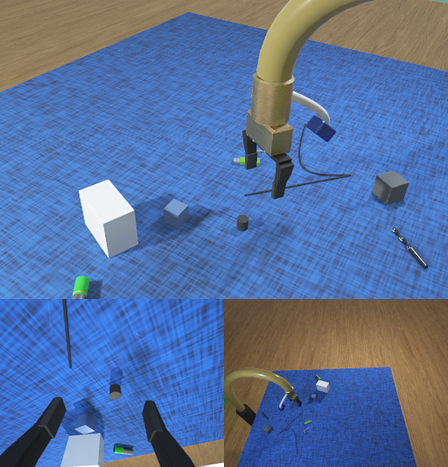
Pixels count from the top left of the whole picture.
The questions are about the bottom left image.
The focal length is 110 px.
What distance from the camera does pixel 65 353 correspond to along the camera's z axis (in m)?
0.149

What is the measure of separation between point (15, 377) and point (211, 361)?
0.300m

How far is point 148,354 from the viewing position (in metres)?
0.152

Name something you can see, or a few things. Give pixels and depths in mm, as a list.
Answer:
- block [85,424]: 217 mm
- cap [115,392]: 171 mm
- battery [123,450]: 350 mm

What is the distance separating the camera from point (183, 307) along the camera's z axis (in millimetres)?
117

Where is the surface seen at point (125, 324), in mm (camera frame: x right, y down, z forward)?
(16, -68, 127)

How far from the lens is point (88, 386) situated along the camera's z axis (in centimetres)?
18.9

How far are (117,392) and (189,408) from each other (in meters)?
0.172

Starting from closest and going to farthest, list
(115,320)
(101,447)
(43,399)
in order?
(115,320), (43,399), (101,447)

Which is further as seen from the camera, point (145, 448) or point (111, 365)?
point (145, 448)

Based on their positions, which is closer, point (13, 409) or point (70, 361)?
point (70, 361)

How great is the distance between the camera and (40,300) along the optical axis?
0.112 metres

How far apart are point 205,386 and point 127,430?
19.9cm

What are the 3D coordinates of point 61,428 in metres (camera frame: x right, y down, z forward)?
(-0.131, 0.117, 0.281)

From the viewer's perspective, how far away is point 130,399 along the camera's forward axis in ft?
0.696

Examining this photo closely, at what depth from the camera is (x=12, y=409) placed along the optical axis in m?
0.228

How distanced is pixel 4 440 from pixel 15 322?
37.5 cm

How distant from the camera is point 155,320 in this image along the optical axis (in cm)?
12.5
